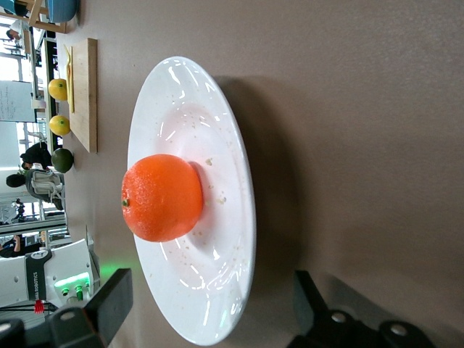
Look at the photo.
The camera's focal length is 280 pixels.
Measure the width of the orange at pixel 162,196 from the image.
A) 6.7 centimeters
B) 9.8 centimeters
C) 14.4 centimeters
A) 6.7 centimeters
